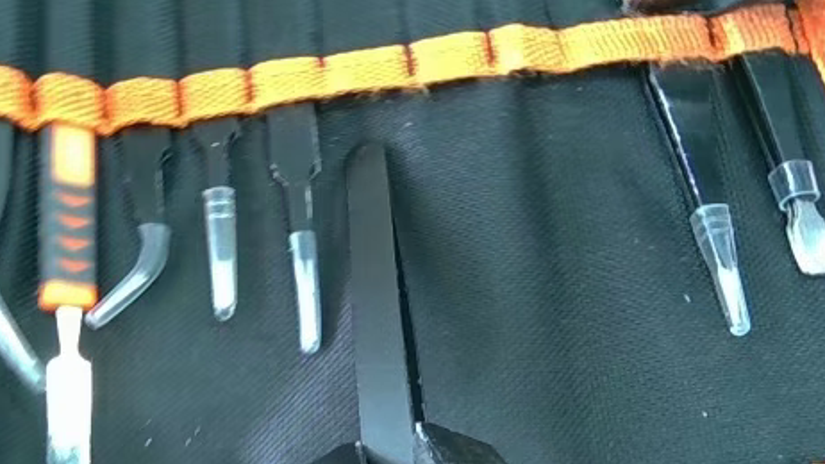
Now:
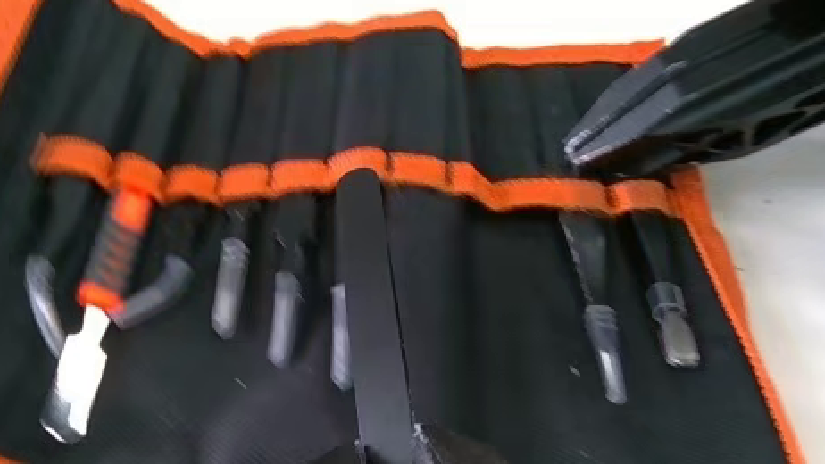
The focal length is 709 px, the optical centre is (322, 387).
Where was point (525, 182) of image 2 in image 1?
[602, 28]
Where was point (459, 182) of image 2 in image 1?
[507, 57]
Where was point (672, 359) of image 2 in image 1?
[807, 267]
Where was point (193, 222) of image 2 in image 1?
[158, 161]
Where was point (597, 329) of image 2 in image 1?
[709, 237]
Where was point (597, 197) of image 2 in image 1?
[697, 38]
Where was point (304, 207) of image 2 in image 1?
[302, 123]
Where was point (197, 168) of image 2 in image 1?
[146, 83]
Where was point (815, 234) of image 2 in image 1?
out of view
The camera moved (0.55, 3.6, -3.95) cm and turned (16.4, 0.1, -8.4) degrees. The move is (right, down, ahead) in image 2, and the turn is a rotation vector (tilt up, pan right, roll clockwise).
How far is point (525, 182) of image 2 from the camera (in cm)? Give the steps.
Same point in image 1: (602, 28)
Lens distortion: small
Without the rotation = (602, 28) rotated by (-16.4, -0.1, 8.4) degrees = (608, 295)
Shift in y = 295 - 182 = 113 px
Pixels from centre = 295 - 387 = -92 px
Depth = (focal length * move down - pixels from centre * move ahead) / shift = (709 * 3.6 - (-92) * (-3.95)) / 113 = (2552.4 - 363.4) / 113 = 2189 / 113 = 19.4 cm
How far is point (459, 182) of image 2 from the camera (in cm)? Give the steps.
Same point in image 1: (507, 57)
Lens distortion: small
Without the rotation = (507, 57) rotated by (-16.4, -0.1, 8.4) degrees = (520, 307)
Shift in y = 307 - 182 = 125 px
Pixels from centre = 307 - 387 = -80 px
Depth = (focal length * move down - pixels from centre * move ahead) / shift = (709 * 3.6 - (-80) * (-3.95)) / 125 = (2552.4 - 316) / 125 = 2236.4 / 125 = 17.9 cm
